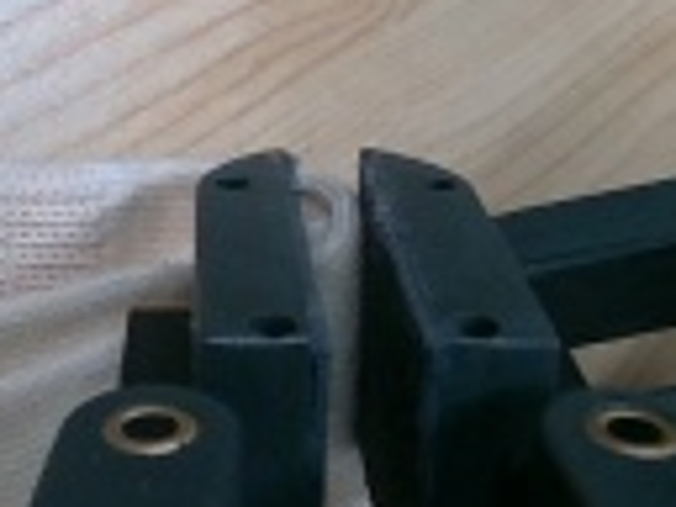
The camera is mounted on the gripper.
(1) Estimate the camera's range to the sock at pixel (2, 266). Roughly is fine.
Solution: around 11 cm
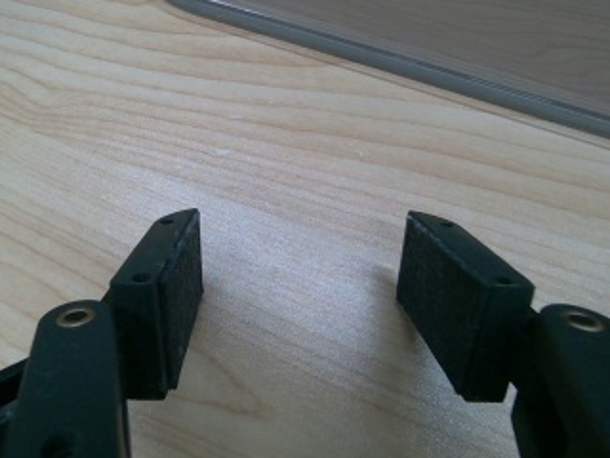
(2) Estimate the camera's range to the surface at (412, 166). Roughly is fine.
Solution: around 13 cm
